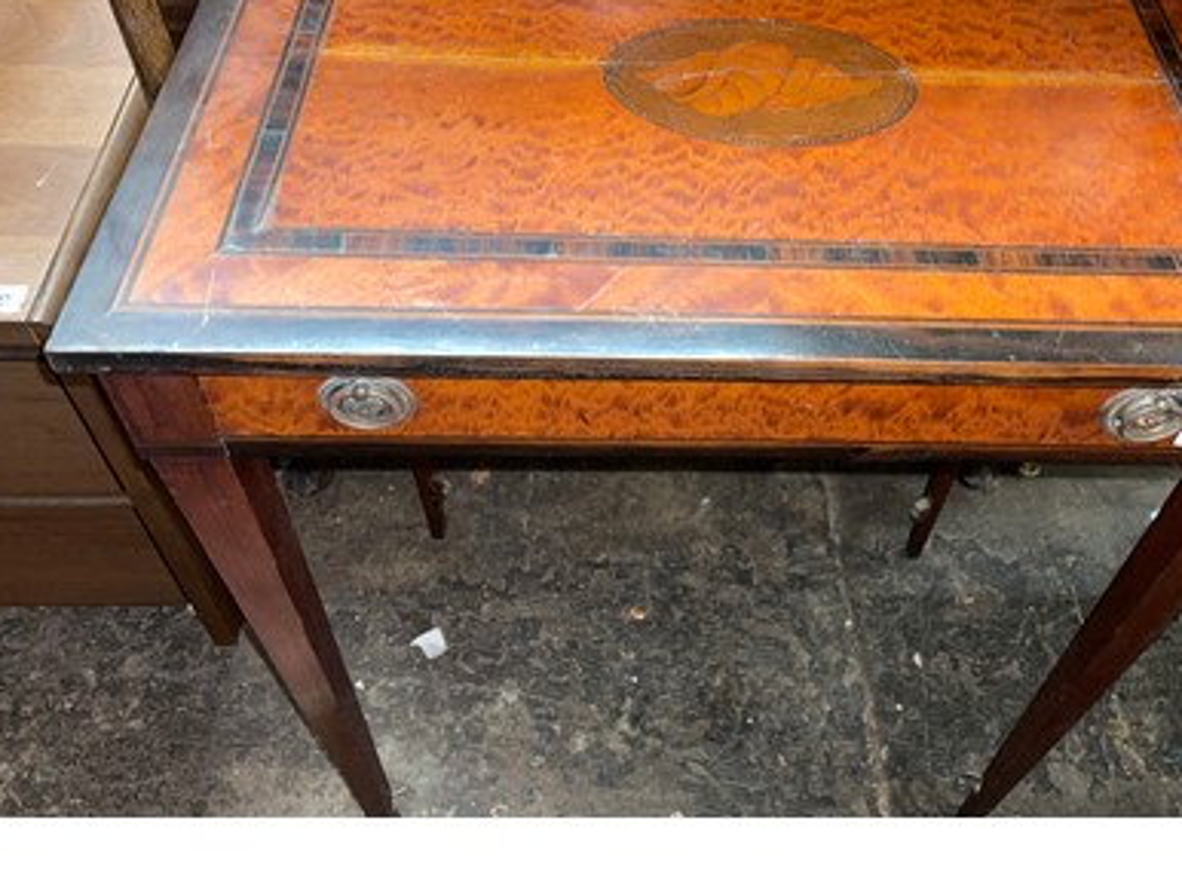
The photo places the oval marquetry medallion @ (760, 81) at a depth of 81 centimeters.
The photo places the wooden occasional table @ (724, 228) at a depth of 73 centimeters.
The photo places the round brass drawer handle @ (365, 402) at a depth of 70 centimeters.
